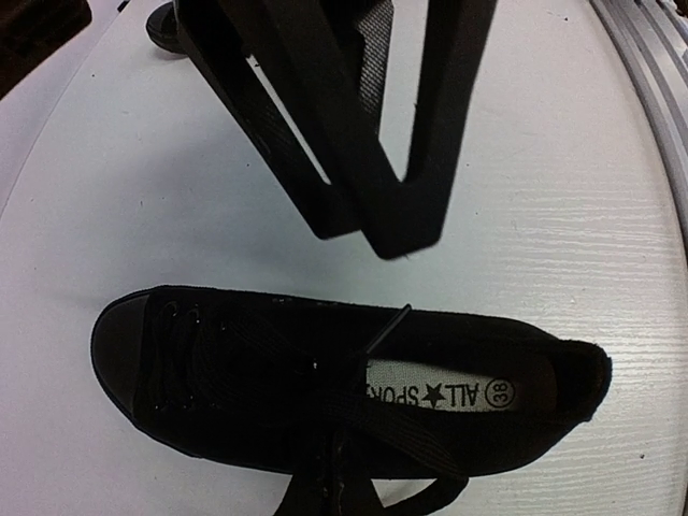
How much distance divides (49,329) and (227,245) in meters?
0.198

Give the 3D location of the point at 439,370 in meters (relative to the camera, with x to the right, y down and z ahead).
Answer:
(0.043, 0.049, 0.142)

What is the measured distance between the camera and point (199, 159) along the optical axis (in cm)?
26.1

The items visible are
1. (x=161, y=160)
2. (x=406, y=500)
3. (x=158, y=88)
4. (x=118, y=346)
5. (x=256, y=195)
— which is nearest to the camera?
(x=406, y=500)

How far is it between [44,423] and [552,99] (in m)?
0.455

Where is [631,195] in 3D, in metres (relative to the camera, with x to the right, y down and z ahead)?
(0.170, -0.032, 0.161)

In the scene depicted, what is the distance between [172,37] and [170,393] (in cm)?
34.1

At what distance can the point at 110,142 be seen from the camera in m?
0.318

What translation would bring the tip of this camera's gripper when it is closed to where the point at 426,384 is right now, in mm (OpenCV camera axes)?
(38, 3, 49)

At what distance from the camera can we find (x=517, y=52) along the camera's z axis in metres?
0.219

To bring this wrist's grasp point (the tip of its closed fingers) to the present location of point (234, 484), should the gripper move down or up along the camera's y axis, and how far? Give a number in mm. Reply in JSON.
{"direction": "down", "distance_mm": 73}

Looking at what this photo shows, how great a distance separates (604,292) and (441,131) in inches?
5.78

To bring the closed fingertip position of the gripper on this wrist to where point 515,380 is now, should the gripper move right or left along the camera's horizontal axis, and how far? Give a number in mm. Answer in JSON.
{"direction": "right", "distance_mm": 73}

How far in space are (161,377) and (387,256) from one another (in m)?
0.132

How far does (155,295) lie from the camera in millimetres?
174

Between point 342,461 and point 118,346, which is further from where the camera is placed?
point 118,346

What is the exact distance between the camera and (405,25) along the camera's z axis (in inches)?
10.19

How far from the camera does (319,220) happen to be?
0.328ft

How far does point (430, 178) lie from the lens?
71mm

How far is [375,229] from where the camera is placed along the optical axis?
0.229ft

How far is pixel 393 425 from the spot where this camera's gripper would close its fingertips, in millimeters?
23

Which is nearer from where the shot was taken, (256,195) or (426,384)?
(426,384)

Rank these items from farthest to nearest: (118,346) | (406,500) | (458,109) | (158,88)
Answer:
(158,88) > (118,346) > (406,500) > (458,109)

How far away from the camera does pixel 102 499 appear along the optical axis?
0.178m

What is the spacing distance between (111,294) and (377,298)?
0.647 ft

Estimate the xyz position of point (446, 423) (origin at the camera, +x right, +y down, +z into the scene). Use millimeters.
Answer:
(37, 57, 109)

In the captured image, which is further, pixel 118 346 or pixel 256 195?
pixel 256 195
